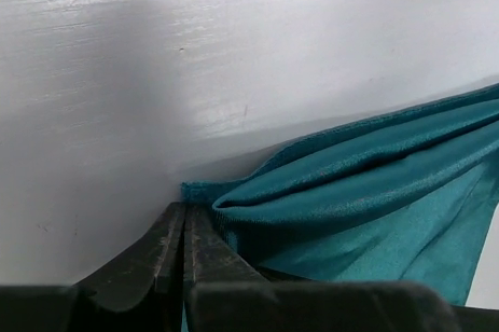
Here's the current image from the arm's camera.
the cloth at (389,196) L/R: right
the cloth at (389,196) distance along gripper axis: 1.3cm
